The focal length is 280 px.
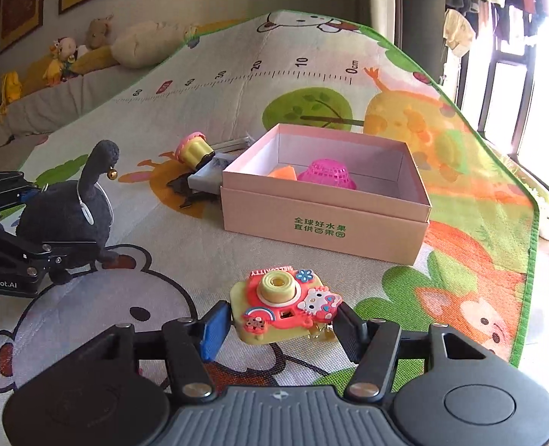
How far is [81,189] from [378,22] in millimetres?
814

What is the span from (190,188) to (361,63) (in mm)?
424

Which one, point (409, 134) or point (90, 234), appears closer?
point (90, 234)

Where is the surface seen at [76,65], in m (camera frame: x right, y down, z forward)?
(-1.078, -0.879, 1.086)

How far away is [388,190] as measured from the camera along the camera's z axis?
1.253 feet

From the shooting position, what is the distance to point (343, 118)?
1.534ft

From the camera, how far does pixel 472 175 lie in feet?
1.27

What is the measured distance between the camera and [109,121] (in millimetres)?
638

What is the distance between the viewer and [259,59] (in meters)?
0.55

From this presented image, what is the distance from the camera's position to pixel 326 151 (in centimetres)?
41.4

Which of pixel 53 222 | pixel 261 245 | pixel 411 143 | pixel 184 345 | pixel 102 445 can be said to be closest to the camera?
pixel 102 445

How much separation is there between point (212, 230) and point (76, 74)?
1558 mm

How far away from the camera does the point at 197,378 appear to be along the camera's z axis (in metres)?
0.06

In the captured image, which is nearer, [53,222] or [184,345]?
[184,345]

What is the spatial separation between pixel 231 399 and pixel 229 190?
234 mm

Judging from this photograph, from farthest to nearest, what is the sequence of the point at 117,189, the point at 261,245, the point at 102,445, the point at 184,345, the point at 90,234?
the point at 117,189 → the point at 261,245 → the point at 90,234 → the point at 184,345 → the point at 102,445

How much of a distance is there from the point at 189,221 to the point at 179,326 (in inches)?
9.44

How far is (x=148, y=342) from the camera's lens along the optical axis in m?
0.08

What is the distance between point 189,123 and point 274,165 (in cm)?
26.2

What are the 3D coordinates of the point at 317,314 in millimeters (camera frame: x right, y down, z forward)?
(20, 43, 126)

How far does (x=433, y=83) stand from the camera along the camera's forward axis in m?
0.48

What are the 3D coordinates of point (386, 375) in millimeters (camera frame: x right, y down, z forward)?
(27, 37, 58)
